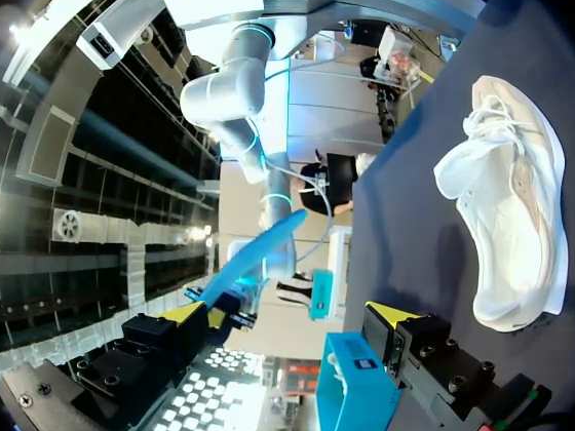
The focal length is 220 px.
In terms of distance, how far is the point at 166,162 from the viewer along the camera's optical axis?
4405 millimetres

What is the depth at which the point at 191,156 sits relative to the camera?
5.680 meters

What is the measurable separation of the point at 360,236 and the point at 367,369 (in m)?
0.576

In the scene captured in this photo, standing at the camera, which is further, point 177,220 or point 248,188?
point 177,220

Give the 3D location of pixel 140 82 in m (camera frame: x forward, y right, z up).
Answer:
(3.172, -3.112, 2.871)

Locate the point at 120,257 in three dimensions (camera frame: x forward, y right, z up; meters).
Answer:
(3.603, -3.592, -0.856)

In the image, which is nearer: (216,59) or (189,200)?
(216,59)

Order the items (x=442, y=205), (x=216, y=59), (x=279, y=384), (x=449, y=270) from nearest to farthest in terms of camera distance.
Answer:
(x=449, y=270)
(x=442, y=205)
(x=216, y=59)
(x=279, y=384)

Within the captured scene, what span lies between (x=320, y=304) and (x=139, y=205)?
4449 millimetres

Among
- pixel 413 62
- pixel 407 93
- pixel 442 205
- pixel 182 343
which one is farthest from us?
pixel 407 93

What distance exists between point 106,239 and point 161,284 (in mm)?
2177

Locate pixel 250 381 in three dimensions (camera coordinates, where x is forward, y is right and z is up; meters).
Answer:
(5.111, -1.139, -5.010)

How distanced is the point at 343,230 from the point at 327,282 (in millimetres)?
446

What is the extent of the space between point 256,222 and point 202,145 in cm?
491.8

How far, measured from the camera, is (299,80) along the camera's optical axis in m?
2.322

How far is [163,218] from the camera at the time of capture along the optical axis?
493.9 centimetres

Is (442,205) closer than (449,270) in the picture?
No

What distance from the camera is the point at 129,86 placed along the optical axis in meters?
3.008

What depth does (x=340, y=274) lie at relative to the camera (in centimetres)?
169.3

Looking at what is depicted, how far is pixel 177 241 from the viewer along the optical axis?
5.466m

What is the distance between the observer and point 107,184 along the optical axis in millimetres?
3134

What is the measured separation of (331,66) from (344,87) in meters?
0.383

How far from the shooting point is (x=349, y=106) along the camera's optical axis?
2318 mm
